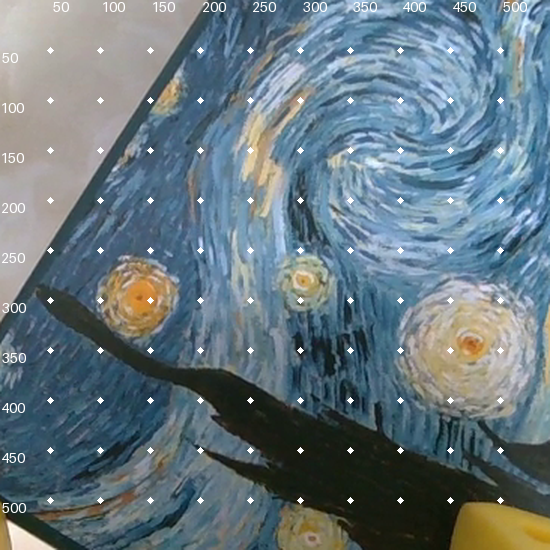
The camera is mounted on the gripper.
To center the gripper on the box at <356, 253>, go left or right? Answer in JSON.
{"estimate": "right"}
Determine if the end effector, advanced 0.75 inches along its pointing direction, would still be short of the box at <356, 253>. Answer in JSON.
{"estimate": true}
